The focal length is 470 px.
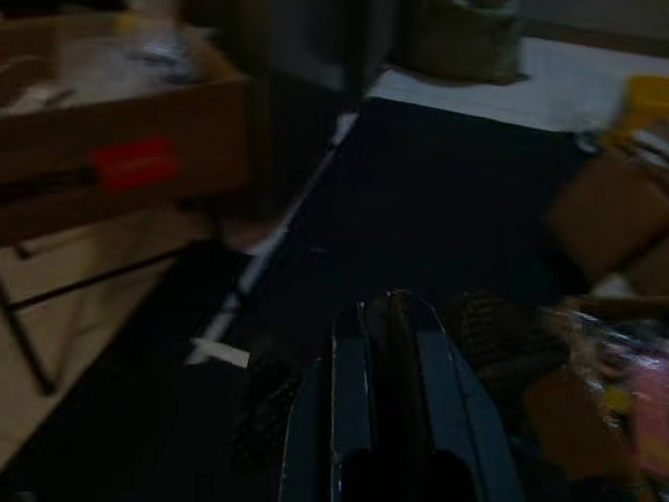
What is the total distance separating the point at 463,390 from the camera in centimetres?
7.4

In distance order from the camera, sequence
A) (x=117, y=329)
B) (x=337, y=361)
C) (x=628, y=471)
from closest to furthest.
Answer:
(x=337, y=361), (x=628, y=471), (x=117, y=329)

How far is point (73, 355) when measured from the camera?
3.148ft

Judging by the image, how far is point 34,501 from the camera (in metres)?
0.77

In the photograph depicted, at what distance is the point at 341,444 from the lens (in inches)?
2.61

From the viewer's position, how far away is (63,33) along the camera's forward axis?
0.74 meters

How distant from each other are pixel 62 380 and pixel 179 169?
52.6 cm

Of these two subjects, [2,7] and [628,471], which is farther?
[2,7]

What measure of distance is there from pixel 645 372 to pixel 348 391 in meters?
0.60

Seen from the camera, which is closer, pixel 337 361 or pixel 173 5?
pixel 337 361

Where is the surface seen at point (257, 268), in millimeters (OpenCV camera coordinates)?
(-183, 41, 1149)

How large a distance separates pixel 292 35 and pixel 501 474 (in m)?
1.08

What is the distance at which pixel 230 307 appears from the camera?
3.474 feet

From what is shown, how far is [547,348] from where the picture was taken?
0.366ft

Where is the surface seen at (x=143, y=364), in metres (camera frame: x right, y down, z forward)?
(-0.378, 0.225, 0.948)

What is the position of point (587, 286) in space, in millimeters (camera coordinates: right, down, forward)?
(599, 85, 1108)

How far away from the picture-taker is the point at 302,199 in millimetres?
1341

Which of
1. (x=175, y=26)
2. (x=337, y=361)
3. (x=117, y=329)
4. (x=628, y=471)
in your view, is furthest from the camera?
(x=117, y=329)

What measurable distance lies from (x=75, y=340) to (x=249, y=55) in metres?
0.68

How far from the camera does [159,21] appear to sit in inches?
30.15

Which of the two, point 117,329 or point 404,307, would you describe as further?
point 117,329

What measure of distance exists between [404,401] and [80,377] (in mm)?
1013

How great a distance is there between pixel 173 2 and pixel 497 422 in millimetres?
880
